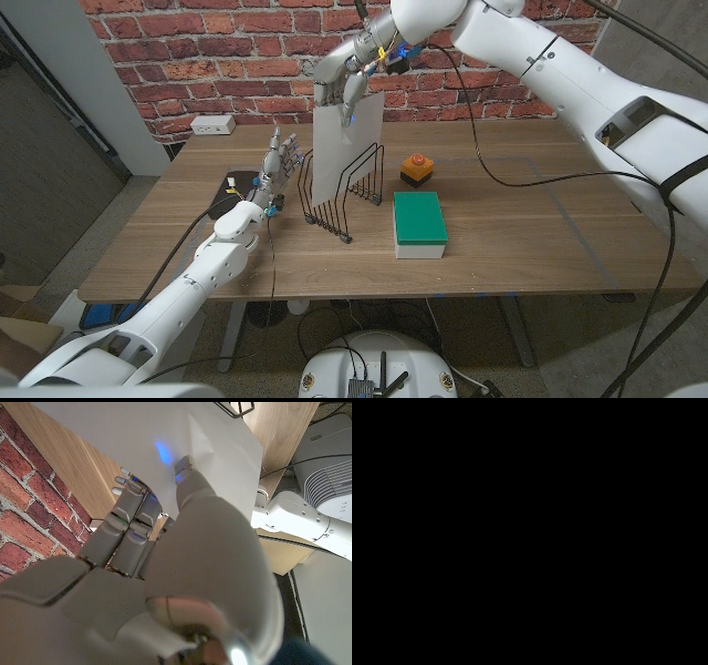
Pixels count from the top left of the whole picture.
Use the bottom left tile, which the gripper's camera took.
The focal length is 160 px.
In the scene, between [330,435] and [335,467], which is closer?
[335,467]

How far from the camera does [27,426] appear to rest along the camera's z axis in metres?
0.43

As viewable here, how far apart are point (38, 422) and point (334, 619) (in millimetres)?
2063

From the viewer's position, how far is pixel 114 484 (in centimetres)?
56.5

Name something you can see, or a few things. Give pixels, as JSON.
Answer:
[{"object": "paper", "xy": [208, 438]}]

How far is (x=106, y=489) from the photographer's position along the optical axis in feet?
1.94

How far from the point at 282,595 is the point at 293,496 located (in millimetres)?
1719

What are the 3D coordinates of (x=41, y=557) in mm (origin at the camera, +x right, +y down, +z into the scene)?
(-452, 74, 516)

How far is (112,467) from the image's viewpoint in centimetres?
50.7

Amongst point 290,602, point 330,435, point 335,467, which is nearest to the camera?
point 335,467

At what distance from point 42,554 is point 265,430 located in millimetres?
717

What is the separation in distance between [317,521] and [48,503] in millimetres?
753

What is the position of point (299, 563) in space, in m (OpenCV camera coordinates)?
(1.256, 0.291, 1.741)

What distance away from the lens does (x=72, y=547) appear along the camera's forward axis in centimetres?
65.5

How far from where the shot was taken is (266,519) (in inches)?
15.16

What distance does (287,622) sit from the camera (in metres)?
1.59

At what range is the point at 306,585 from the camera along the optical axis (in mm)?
1620

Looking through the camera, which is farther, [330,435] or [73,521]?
[330,435]
